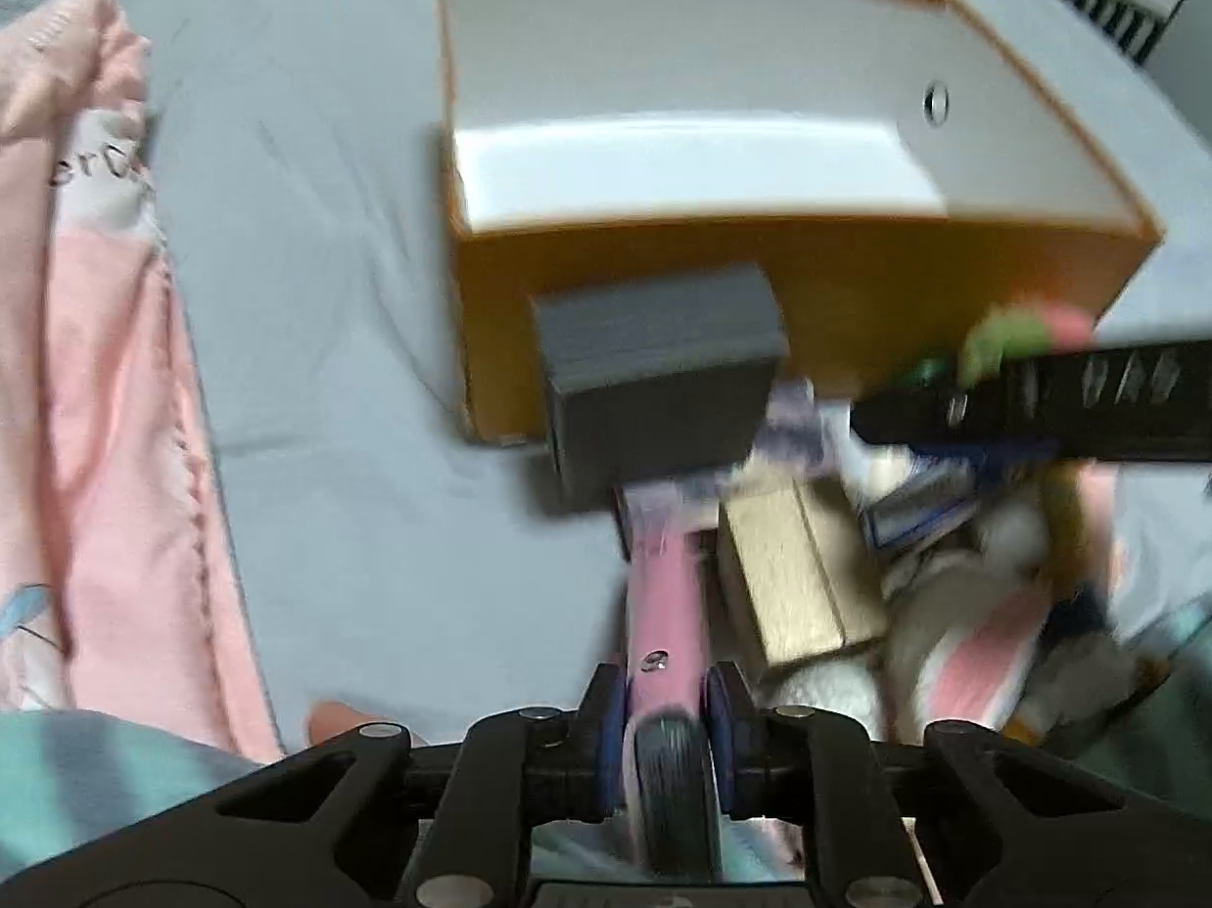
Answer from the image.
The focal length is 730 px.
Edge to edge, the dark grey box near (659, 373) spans 7cm.
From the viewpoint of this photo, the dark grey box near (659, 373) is 21cm away.
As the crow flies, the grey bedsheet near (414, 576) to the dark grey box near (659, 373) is 13cm.
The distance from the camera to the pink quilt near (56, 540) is 20cm.
